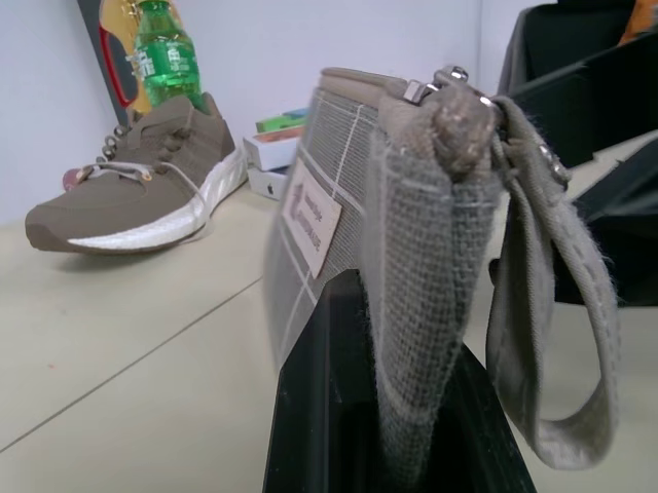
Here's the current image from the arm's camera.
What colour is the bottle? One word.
Green
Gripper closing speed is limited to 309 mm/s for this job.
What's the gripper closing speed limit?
The gripper closing speed limit is 309 mm/s.
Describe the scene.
A grey checked fabric pouch with a zip and a wrist strap is held up close between black gripper fingers. Behind it on a pale surface are a brown shoe with a white sole, a green plastic bottle and some small boxes. Black equipment is at the right, and the wall behind is white.
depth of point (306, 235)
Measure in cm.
13.5 centimetres
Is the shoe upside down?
No, it's upright.
